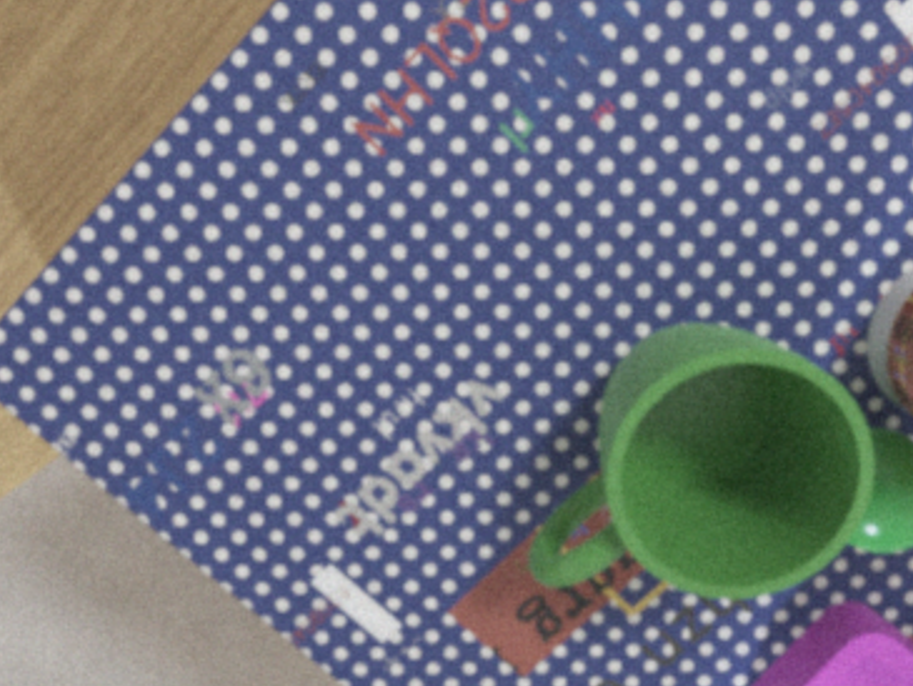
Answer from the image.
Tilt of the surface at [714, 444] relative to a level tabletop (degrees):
0
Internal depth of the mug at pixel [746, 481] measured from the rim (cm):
6.2
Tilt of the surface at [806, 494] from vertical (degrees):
4
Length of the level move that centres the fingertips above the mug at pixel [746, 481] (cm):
7.1
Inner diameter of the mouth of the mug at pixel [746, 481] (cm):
7.0
